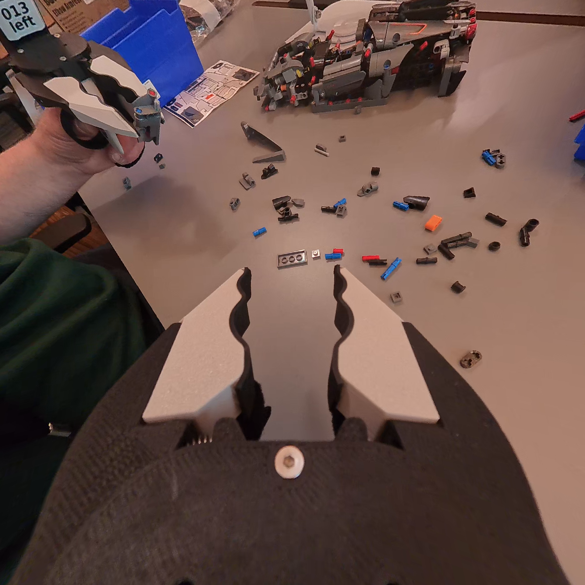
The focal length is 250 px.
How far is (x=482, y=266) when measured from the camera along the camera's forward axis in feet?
0.677

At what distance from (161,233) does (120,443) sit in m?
0.333

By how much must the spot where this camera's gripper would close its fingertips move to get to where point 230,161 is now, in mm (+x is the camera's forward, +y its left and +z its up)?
(208, 92, 177)

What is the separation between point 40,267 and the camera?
0.809 ft

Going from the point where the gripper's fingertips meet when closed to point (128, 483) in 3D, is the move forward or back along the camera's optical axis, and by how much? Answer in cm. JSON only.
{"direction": "back", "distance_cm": 10.6}

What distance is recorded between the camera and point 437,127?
11.09 inches

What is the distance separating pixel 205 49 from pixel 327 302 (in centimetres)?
68.9

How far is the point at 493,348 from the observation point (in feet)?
0.592

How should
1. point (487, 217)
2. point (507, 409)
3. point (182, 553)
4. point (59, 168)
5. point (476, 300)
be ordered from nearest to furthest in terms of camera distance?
point (182, 553)
point (507, 409)
point (476, 300)
point (487, 217)
point (59, 168)

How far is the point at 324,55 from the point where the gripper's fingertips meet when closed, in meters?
0.353

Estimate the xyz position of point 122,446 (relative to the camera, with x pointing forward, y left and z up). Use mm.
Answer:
(55, 38, -35)

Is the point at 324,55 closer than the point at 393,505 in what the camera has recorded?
No

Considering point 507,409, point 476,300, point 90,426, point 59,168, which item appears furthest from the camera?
point 59,168

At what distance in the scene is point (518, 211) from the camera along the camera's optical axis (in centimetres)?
21.6

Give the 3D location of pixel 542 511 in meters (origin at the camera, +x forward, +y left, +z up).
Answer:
(0.141, -0.144, -0.126)

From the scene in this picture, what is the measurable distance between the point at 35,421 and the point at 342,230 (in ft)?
1.033

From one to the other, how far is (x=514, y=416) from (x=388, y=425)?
164 mm

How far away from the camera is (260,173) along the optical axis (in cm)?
33.2

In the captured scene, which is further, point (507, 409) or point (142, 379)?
point (507, 409)

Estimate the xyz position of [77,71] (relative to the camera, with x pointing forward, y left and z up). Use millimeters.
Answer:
(258, 226, 232)

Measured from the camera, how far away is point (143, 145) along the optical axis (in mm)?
344

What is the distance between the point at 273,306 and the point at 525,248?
222 mm

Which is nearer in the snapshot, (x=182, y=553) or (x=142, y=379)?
(x=182, y=553)

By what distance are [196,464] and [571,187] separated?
33.2cm

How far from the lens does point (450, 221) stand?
23.0 cm

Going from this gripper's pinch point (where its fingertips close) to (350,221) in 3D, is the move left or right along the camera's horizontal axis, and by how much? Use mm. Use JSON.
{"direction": "right", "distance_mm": 62}

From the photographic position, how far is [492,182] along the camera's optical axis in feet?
0.770
